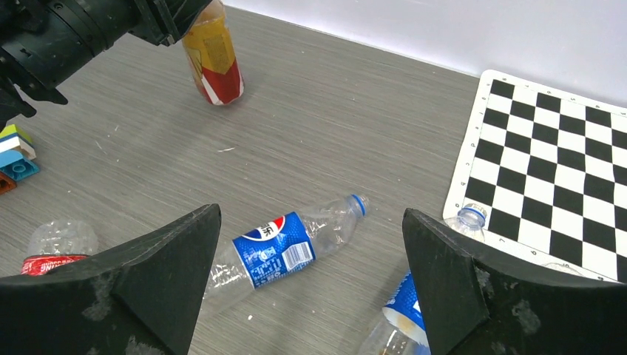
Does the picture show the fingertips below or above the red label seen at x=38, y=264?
above
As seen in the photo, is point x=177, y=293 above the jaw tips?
no
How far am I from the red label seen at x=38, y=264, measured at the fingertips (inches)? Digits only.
13.4
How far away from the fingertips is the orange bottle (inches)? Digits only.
13.8
